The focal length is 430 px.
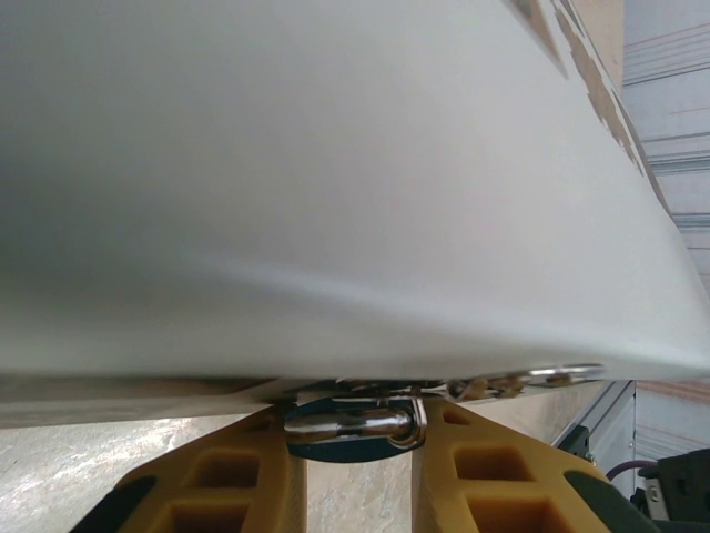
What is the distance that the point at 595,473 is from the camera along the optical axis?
0.062 meters

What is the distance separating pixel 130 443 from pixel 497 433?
0.441 ft

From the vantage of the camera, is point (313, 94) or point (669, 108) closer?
point (313, 94)

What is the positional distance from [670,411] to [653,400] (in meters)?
0.022

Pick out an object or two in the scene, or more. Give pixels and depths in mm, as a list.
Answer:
- white picture sheet (333, 167): 44 mm
- padlock (355, 425): 69 mm

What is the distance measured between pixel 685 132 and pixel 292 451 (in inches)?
25.28

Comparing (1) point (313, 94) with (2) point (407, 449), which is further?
(2) point (407, 449)

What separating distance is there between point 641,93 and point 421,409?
2.089 ft

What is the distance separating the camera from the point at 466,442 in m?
0.072

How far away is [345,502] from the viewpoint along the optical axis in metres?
0.230

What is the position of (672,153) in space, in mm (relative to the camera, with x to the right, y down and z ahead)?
(402, -137, 533)

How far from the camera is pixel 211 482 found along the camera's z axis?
72 millimetres

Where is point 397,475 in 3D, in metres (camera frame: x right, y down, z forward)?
(0.028, 0.127, 0.258)

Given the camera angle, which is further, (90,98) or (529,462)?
(529,462)

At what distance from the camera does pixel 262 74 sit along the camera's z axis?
40 millimetres

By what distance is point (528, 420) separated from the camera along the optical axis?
0.381 metres

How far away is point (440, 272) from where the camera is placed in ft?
0.170

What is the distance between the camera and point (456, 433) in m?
0.075
